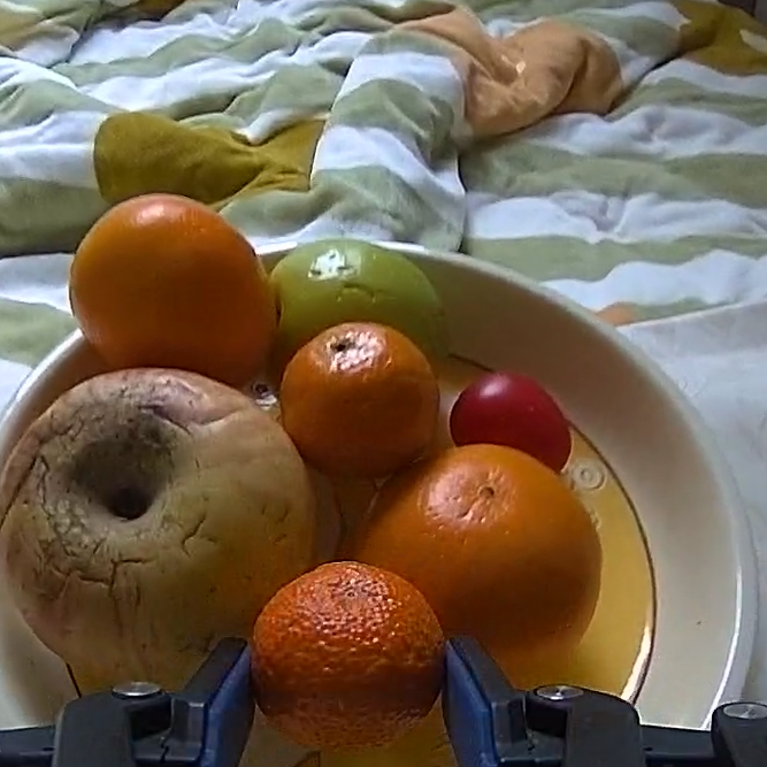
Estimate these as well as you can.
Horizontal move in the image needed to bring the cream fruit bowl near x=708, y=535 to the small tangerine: left.
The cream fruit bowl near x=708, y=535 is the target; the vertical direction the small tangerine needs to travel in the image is up.
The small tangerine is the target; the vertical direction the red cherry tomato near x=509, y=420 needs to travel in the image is down.
